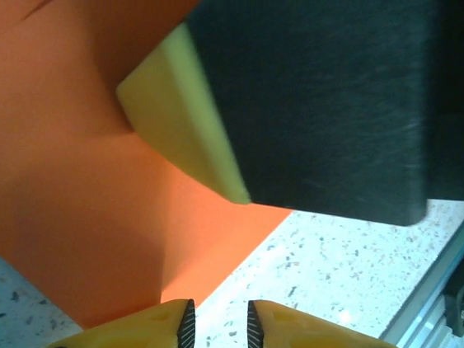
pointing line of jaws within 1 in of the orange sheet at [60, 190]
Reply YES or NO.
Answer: NO.
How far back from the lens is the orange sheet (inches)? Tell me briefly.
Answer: That's 3.1 in.
